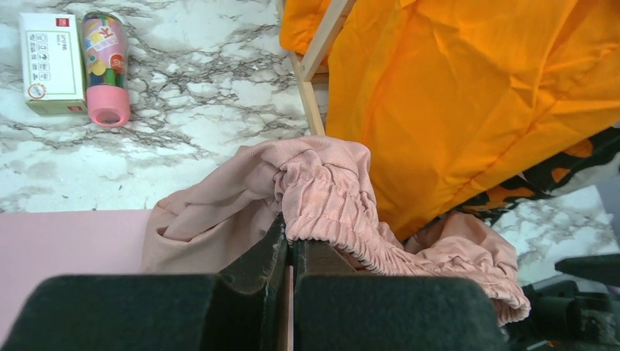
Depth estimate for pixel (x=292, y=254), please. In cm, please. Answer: 10.0 cm.
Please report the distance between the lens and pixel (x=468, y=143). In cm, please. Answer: 21.2 cm.
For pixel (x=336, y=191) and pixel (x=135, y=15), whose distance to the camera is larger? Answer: Pixel (x=135, y=15).
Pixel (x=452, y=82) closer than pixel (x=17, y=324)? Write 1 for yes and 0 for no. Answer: 0
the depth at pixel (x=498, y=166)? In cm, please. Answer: 21.2 cm.
